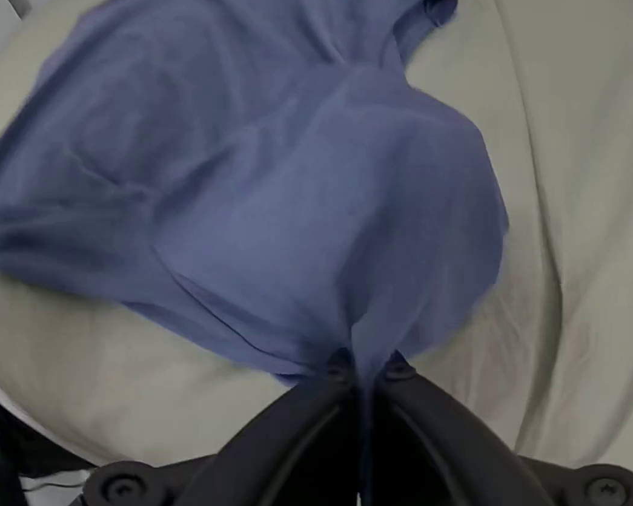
(1) distance camera the surface at (94, 311)
Solution: about 0.197 metres
(2) Depth reading at the surface at (262, 353)?
Solution: about 0.162 metres
(3) How far is the surface at (632, 249) from me, looking through this camera?
Solution: about 0.132 metres
(4) Quick sanity check: the surface at (134, 157) more than 0.39 metres out from the camera? Answer yes or no.
Solution: no
(5) What's the camera depth reading for the surface at (605, 257)?
Solution: about 0.135 metres
